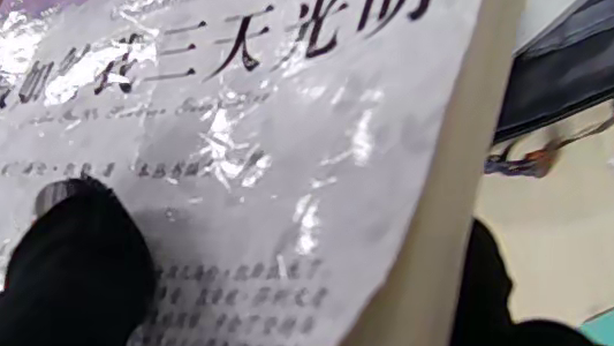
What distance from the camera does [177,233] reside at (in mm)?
106

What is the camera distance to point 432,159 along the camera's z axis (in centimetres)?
9.1

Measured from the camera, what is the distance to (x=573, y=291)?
36.7 centimetres

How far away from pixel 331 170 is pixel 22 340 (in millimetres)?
51

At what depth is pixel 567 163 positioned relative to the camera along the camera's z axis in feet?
1.20

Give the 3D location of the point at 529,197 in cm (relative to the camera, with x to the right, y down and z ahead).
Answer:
(12.7, 1.6, 39.4)

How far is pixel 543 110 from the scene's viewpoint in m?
0.31

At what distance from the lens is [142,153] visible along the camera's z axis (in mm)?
120

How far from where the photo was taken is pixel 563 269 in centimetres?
37.4

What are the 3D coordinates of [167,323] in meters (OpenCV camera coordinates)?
(-0.023, 0.024, 0.098)

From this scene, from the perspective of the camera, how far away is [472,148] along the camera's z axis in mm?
96

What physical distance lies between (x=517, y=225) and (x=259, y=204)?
333mm

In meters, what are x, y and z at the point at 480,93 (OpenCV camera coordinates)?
(0.024, -0.011, 0.098)

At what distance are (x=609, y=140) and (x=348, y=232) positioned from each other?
28.1 centimetres

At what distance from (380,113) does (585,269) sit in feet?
0.98

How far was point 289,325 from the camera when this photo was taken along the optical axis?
87 mm
